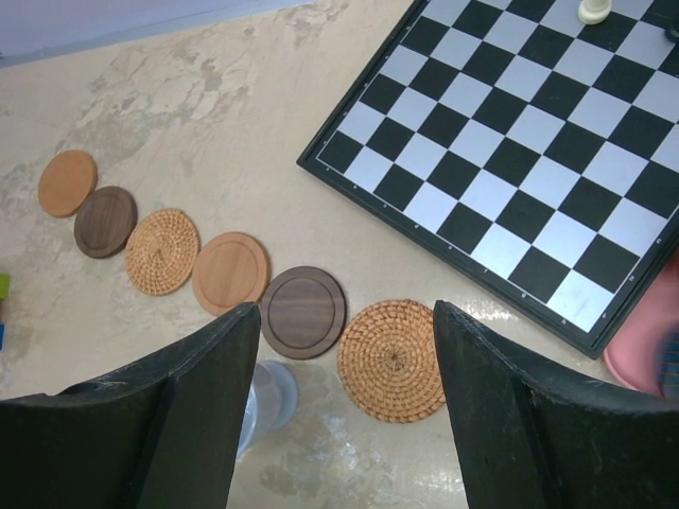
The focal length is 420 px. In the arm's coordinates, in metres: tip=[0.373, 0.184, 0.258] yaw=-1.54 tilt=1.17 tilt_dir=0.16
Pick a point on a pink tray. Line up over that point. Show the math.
Pink tray: pixel (630, 352)
Where the gripper would land: (428, 350)
Error right in the picture ≈ 0.156 m
Error up in the picture ≈ -0.006 m
Picture right, in the arm's axes = (cos(yaw), sin(yaw)) = (cos(-1.54), sin(-1.54)) = (0.031, -1.000)
Picture up, in the arm's axes = (-sin(yaw), cos(yaw)) = (1.000, 0.031)
Move = error right * picture right + error up * picture up = 0.156 * (0.031, -1.000) + (-0.006) * (1.000, 0.031) = (-0.001, -0.156) m
Target = tip + move = (0.373, 0.184) + (-0.001, -0.156) = (0.372, 0.028) m
Length of the move = sqrt((-0.001)^2 + (-0.156)^2) = 0.156 m
Lined up already (within 0.02 m)? 0.156 >= 0.02, so no
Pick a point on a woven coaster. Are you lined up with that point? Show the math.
Woven coaster: pixel (387, 366)
Where the gripper would land: (428, 350)
Error right in the picture ≈ -0.036 m
Error up in the picture ≈ -0.014 m
Picture right, in the arm's axes = (cos(yaw), sin(yaw)) = (cos(-1.54), sin(-1.54)) = (0.031, -1.000)
Picture up, in the arm's axes = (-sin(yaw), cos(yaw)) = (1.000, 0.031)
Move = error right * picture right + error up * picture up = -0.036 * (0.031, -1.000) + (-0.014) * (1.000, 0.031) = (-0.015, 0.036) m
Target = tip + move = (0.373, 0.184) + (-0.015, 0.036) = (0.358, 0.220) m
Length of the move = sqrt((-0.015)^2 + 0.036^2) = 0.039 m
Lined up (within 0.02 m)? 0.039 >= 0.02, so no
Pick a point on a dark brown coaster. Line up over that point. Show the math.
Dark brown coaster: pixel (302, 306)
Where the gripper would land: (428, 350)
Error right in the picture ≈ -0.116 m
Error up in the picture ≈ 0.043 m
Picture right, in the arm's axes = (cos(yaw), sin(yaw)) = (cos(-1.54), sin(-1.54)) = (0.031, -1.000)
Picture up, in the arm's axes = (-sin(yaw), cos(yaw)) = (1.000, 0.031)
Move = error right * picture right + error up * picture up = -0.116 * (0.031, -1.000) + 0.043 * (1.000, 0.031) = (0.039, 0.117) m
Target = tip + move = (0.373, 0.184) + (0.039, 0.117) = (0.412, 0.301) m
Length of the move = sqrt(0.039^2 + 0.117^2) = 0.123 m
Lined up already (within 0.02 m)? 0.123 >= 0.02, so no
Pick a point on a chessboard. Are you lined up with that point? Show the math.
Chessboard: pixel (505, 132)
Where the gripper would land: (428, 350)
Error right in the picture ≈ 0.082 m
Error up in the picture ≈ 0.185 m
Picture right, in the arm's axes = (cos(yaw), sin(yaw)) = (cos(-1.54), sin(-1.54)) = (0.031, -1.000)
Picture up, in the arm's axes = (-sin(yaw), cos(yaw)) = (1.000, 0.031)
Move = error right * picture right + error up * picture up = 0.082 * (0.031, -1.000) + 0.185 * (1.000, 0.031) = (0.188, -0.076) m
Target = tip + move = (0.373, 0.184) + (0.188, -0.076) = (0.561, 0.108) m
Length of the move = sqrt(0.188^2 + (-0.076)^2) = 0.203 m
Lined up (within 0.02 m)? 0.203 >= 0.02, so no
